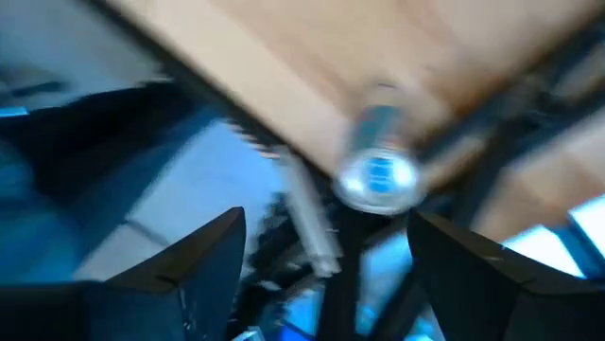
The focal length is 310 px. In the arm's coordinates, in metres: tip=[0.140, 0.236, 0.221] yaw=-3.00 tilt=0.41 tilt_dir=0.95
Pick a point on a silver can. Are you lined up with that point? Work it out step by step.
Silver can: pixel (379, 170)
Where the gripper would land: (387, 46)
Error right in the picture ≈ 0.013 m (as if seen from straight overhead; perspective puts the point's pixel left of the landing spot)
Error up in the picture ≈ -0.039 m
Picture right, in the arm's axes = (cos(yaw), sin(yaw)) = (cos(-3.00), sin(-3.00)) = (-0.990, -0.141)
Picture up, in the arm's axes = (-sin(yaw), cos(yaw)) = (0.141, -0.990)
Move = error right · picture right + error up · picture up = 0.013 · (-0.990, -0.141) + (-0.039) · (0.141, -0.990) = (-0.018, 0.037) m
New position = tip + move = (0.140, 0.236) + (-0.018, 0.037) = (0.122, 0.273) m
Distance to move = √((-0.018)² + 0.037²) = 0.041 m
Lined up (within 0.02 m)? 0.041 ≥ 0.02, so no
